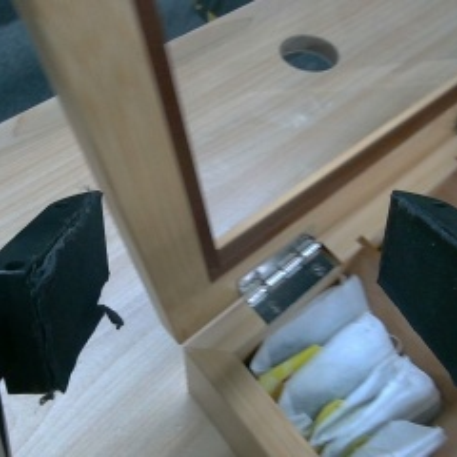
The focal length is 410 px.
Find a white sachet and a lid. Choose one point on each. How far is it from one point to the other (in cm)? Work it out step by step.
White sachet: at (339, 305), depth ≈ 17.0 cm
Lid: at (286, 94), depth ≈ 31.8 cm
Difference in the image plane ≈ 13.5 cm
Depth difference = 31.8 - 17.0 = 14.8 cm
Distance = sqrt(difference in the image plane^2 + depth difference^2) = sqrt(13.5^2 + 14.8^2) = 20.0 cm
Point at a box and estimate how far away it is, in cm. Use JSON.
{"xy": [313, 94], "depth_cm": 31.9}
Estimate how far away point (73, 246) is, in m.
0.080
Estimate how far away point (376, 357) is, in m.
0.167
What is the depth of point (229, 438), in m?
0.173
